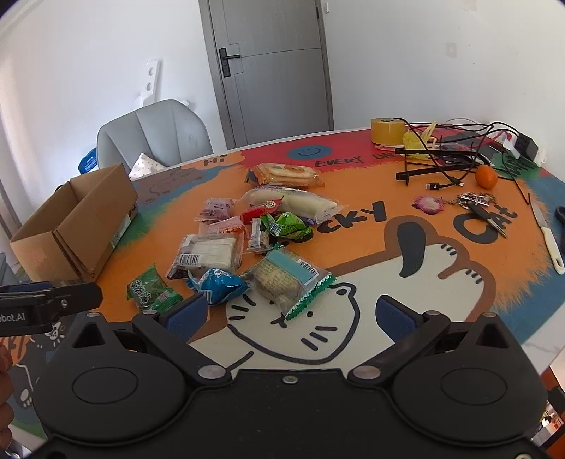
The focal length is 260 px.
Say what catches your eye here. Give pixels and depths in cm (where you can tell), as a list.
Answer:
- black stand (445, 155): 46.3 cm
- teal-ended clear packet (290, 279)
- blue packet (219, 286): 23.0 cm
- white knife (549, 240)
- tape roll (387, 130): 52.3 cm

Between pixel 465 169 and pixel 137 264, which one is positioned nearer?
pixel 137 264

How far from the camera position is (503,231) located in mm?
268

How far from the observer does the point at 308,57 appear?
67.14 inches

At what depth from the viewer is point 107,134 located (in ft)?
2.632

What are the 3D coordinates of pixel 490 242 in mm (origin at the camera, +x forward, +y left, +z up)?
(263, -251, -12)

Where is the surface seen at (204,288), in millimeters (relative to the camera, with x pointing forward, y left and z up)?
(236, 81, -52)

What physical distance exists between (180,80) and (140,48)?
45.4 cm

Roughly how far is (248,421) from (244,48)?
82.76 inches

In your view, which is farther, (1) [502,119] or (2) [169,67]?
(2) [169,67]

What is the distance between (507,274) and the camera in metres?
0.218

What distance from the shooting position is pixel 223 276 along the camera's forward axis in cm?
23.3

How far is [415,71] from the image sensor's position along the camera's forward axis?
852mm

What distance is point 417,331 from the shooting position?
0.074m

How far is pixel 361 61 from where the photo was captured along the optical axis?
1.266m

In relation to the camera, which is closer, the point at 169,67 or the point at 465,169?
the point at 465,169

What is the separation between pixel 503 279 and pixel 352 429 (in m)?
0.282

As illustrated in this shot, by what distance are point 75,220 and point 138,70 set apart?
6.315 ft
